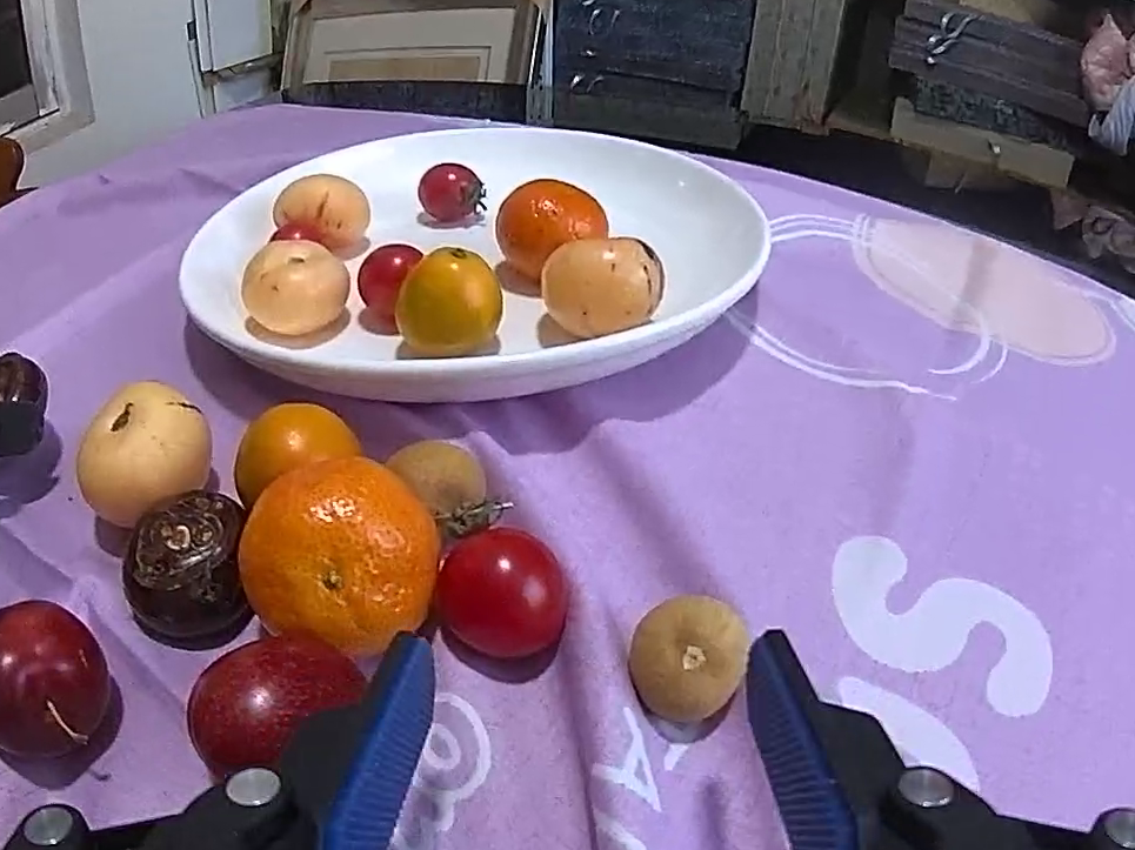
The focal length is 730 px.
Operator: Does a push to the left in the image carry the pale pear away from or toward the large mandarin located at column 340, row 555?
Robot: away from
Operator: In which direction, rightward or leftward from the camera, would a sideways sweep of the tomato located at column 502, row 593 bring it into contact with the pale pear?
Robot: leftward
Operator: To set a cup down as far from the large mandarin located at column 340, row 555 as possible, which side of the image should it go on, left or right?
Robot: right
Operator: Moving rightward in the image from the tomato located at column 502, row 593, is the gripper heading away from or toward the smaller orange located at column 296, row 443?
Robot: away from
